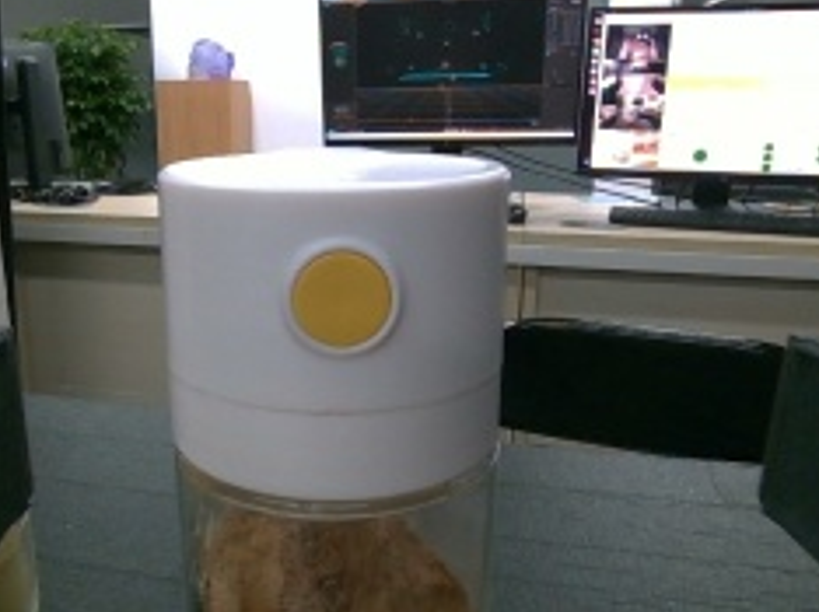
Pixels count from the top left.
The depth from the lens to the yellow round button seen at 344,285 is 105 mm.
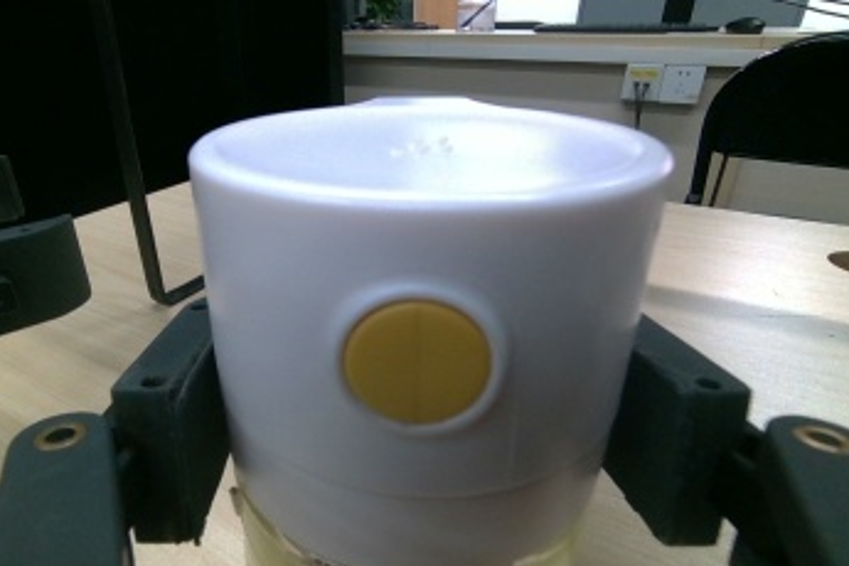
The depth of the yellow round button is 55 mm.
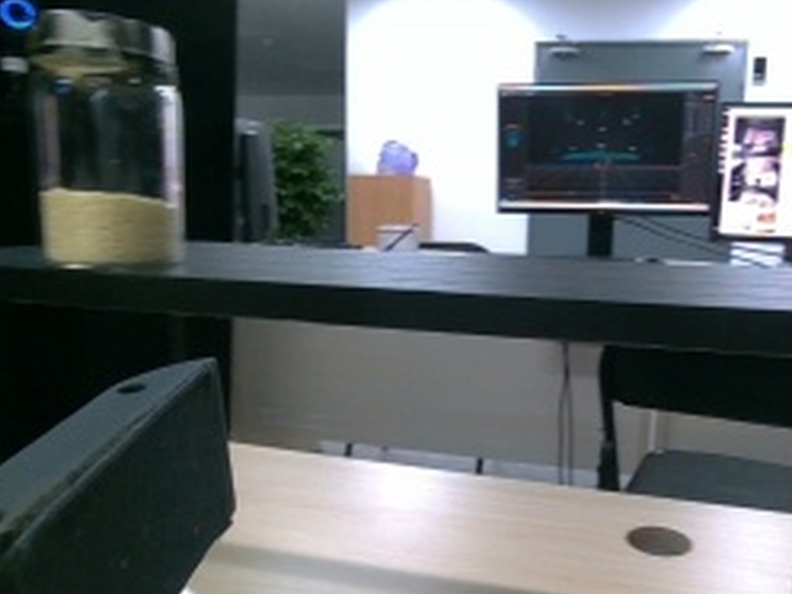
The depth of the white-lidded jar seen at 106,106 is 289 mm.
